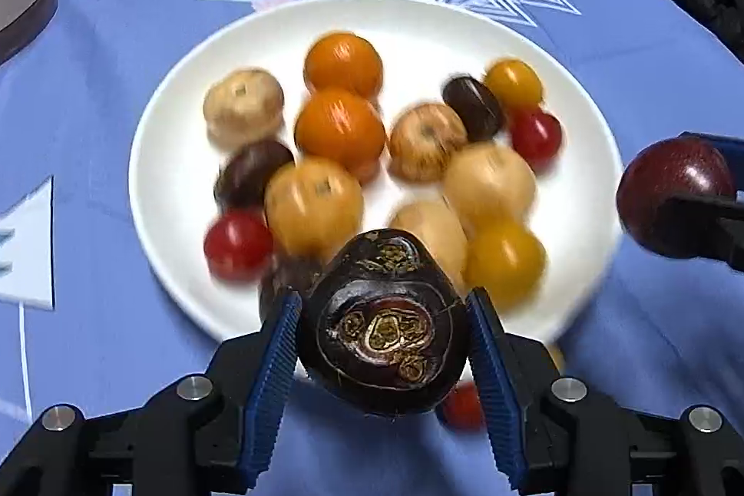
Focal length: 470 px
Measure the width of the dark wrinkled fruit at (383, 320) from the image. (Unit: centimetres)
4.2
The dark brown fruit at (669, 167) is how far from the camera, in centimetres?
11.9
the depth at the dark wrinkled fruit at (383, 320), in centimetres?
10.7
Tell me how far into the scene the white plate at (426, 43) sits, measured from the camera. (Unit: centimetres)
31.5
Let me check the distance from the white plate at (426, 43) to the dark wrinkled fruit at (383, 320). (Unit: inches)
9.7
